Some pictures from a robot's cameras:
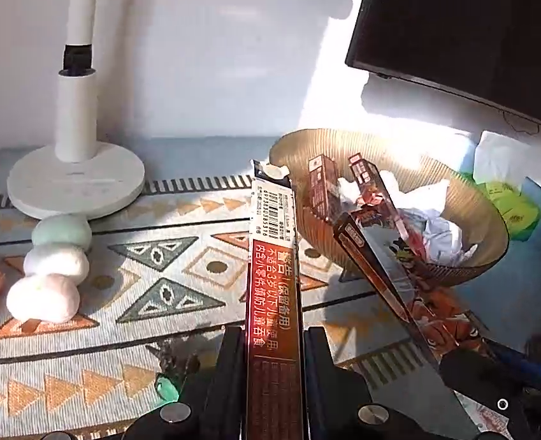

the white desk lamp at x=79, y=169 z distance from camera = 38.9 cm
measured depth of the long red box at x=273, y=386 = 9.5 cm
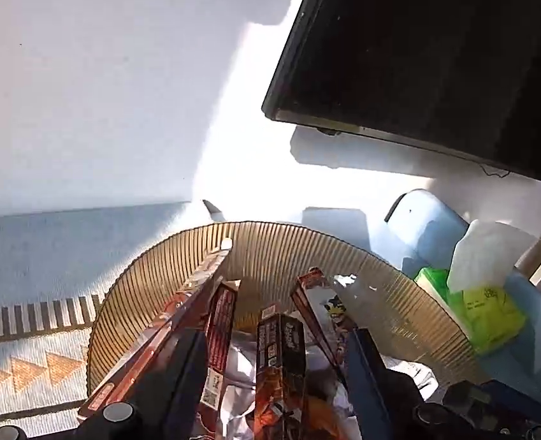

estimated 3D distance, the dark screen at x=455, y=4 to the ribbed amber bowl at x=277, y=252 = 26.1 cm
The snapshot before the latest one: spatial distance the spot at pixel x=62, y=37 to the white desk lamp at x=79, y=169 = 16.7 cm
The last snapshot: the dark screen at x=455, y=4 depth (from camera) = 26.6 cm
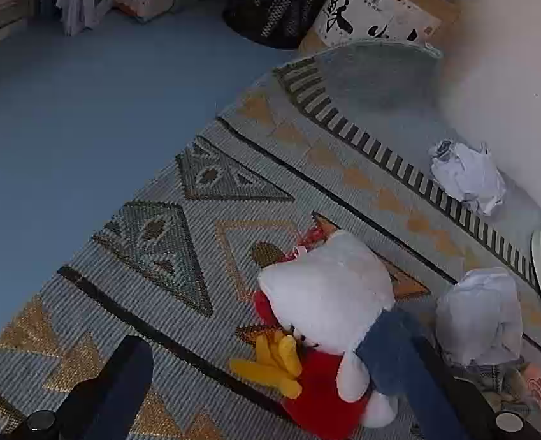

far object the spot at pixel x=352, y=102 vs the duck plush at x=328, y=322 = the spot at pixel x=352, y=102
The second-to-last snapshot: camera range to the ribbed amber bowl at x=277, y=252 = 31.7 cm
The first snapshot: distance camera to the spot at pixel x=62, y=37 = 38.0 cm
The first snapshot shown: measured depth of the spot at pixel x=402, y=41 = 45.1 cm
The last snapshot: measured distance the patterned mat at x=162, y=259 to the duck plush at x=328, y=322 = 7.6 cm
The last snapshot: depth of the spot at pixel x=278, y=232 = 20.2 cm
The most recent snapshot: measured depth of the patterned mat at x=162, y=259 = 16.6 cm
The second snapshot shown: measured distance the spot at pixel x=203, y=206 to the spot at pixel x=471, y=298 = 29.6 cm
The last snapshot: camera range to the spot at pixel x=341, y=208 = 23.1 cm
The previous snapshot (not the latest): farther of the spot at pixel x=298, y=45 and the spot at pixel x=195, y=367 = the spot at pixel x=298, y=45
